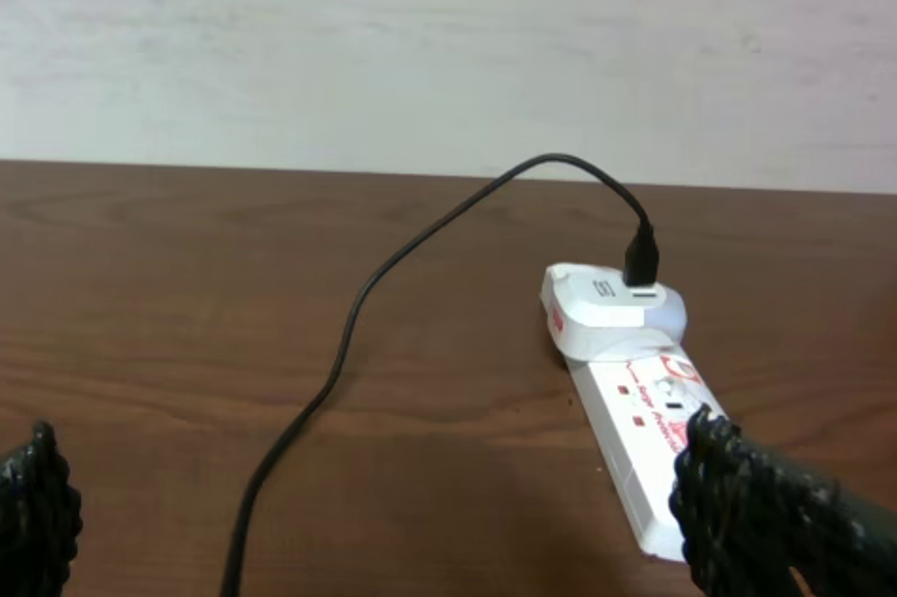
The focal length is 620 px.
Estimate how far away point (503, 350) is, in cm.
38.3
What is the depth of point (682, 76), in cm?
56.2
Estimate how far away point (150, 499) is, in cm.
28.3
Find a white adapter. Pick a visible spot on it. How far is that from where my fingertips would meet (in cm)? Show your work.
Where the fingertips would meet: at (361, 494), depth ≈ 9.5 cm
White adapter: at (618, 325), depth ≈ 32.6 cm
Ahead = object depth − fingertip depth = 32.6 − 9.5 = 23.1 cm
Right of the fingertips ≈ 13.7 cm
Down from the fingertips ≈ -0.5 cm
Distance = √(ahead² + right² + down²) = √(23.1² + 13.7² + (-0.5)²) = 26.9 cm
